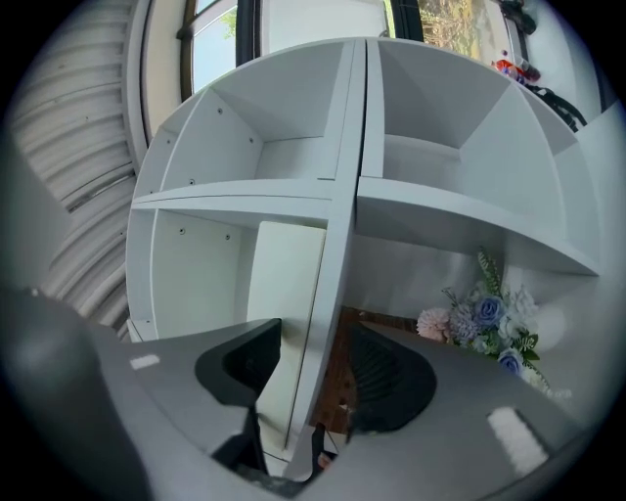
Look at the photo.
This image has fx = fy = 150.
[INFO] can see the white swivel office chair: No
[INFO] the cream panel at [287, 284] depth from viewpoint: 4.3 inches
